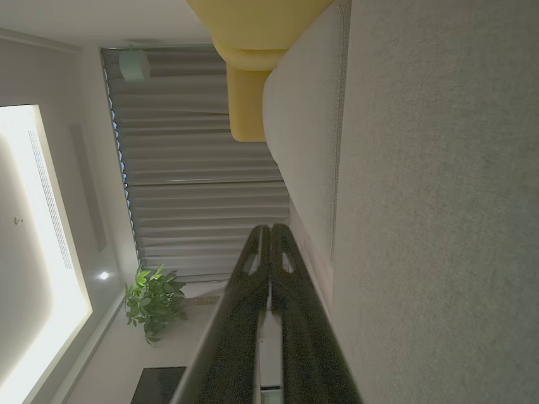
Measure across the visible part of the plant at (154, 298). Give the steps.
True span ~ 76.0 cm
Edge pixels: (153, 271), (157, 340)
Apparent span = sqrt((157 - 153)**2 + (340 - 271)**2) = 69 px
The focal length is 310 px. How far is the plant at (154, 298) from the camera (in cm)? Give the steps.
Distance from the camera = focal length * true span / apparent span = 310 * 76.0 / 69 = 341.4 cm
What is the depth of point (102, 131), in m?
3.503
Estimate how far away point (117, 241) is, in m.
3.985
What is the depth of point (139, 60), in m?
3.064
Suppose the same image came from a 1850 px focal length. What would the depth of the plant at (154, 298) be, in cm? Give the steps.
Distance from the camera = focal length * true span / apparent span = 1850 * 76.0 / 69 = 2037.7 cm
